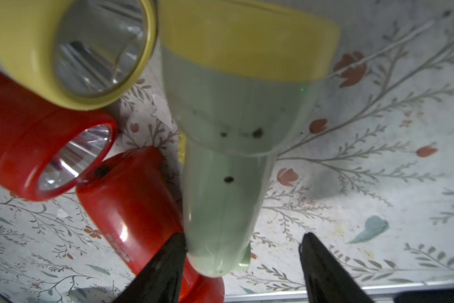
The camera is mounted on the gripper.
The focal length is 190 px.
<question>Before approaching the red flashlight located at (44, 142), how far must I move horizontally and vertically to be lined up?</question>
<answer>3.0 inches left, 2.1 inches up</answer>
